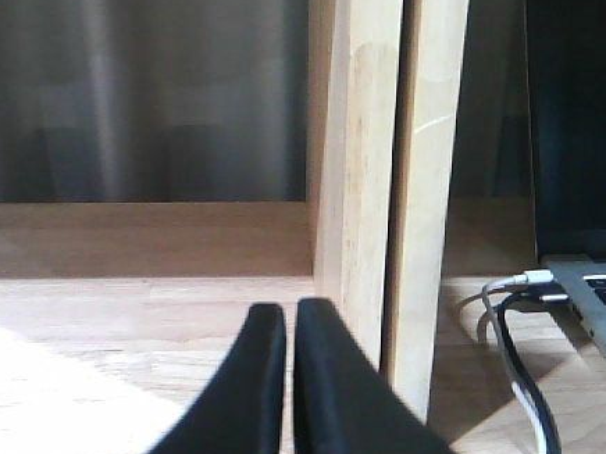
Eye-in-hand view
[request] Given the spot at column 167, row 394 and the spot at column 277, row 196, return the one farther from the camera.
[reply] spot at column 277, row 196
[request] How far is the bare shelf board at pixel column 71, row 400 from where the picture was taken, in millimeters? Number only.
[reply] 364
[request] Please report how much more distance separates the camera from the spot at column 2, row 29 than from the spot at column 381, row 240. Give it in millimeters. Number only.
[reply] 309
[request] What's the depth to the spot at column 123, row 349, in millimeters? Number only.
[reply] 402
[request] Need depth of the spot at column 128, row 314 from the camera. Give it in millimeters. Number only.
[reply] 433
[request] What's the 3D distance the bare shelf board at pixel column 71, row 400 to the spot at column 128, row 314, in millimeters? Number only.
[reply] 78
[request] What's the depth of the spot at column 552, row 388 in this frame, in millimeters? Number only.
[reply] 385
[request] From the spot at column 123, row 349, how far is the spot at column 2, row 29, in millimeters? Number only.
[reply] 339
